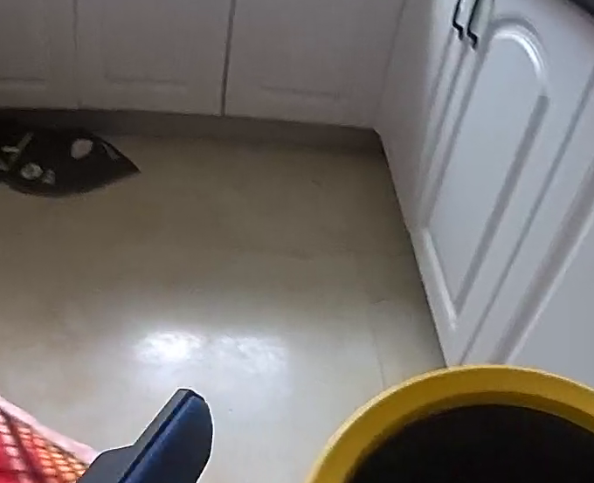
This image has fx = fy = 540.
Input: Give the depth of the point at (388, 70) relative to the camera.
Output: Approximately 1.33m.
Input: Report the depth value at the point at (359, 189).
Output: Approximately 1.38m.
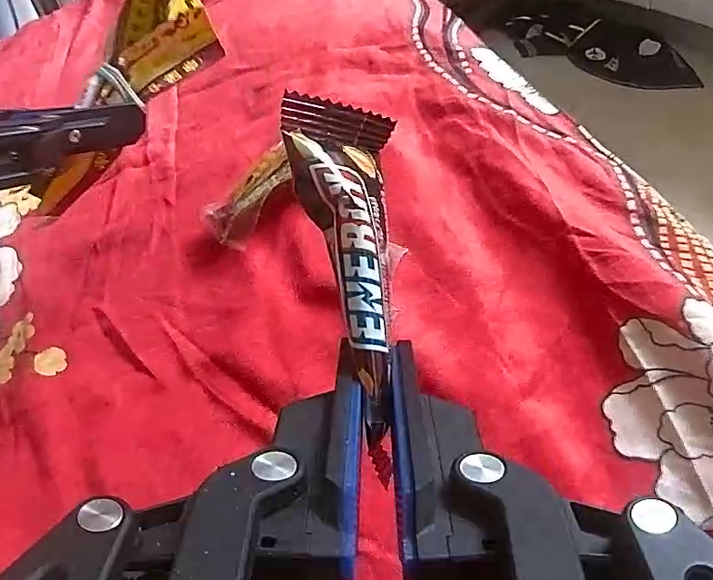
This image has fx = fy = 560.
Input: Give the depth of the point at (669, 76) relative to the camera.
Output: Approximately 1.14m.
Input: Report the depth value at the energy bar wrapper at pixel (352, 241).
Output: Approximately 0.12m.
